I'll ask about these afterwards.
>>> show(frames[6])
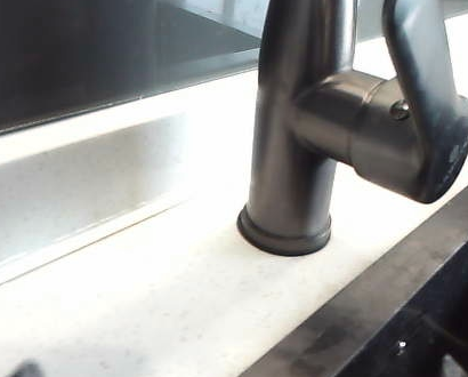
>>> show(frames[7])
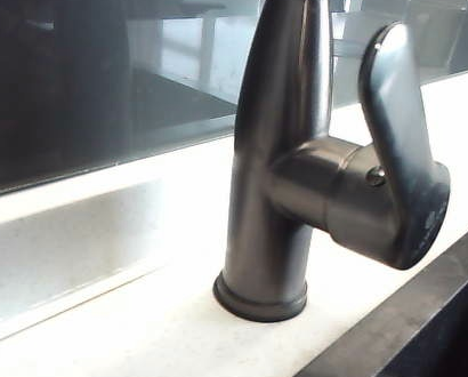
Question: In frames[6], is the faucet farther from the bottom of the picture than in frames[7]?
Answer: Yes

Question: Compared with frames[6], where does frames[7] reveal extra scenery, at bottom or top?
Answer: Top

